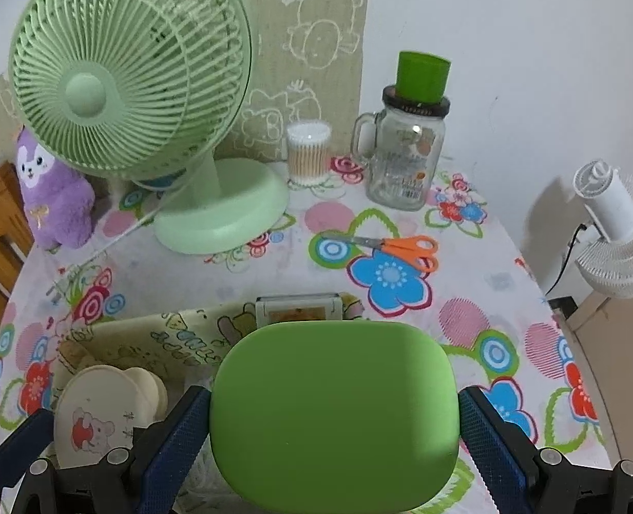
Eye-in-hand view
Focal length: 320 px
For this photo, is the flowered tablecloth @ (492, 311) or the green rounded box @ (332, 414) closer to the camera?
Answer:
The green rounded box.
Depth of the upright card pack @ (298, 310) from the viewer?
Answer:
0.153 m.
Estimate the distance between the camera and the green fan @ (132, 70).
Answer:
0.144 m.
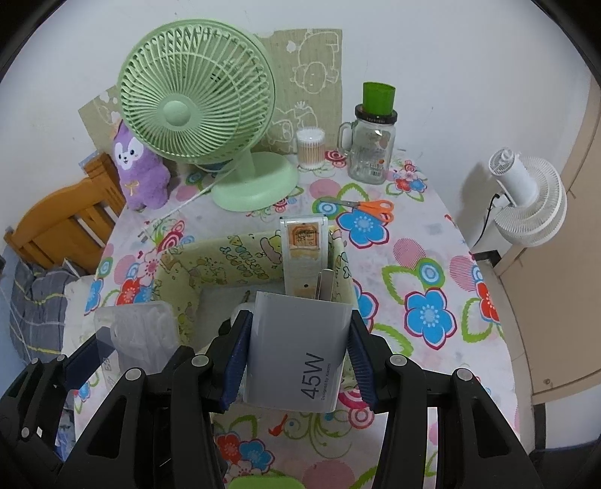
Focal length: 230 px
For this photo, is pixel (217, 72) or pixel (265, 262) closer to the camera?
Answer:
Pixel (217, 72).
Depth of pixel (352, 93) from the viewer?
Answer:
0.377 m.
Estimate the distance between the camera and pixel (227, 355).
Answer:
0.080 m.
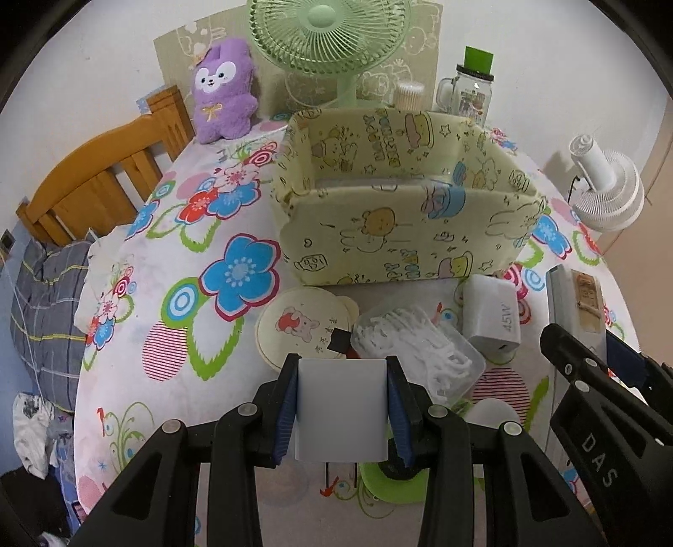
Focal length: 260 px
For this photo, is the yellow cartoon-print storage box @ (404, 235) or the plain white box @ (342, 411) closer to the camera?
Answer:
The plain white box.
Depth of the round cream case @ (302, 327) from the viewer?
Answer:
0.190 m.
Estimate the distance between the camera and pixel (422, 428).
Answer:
0.068 m.
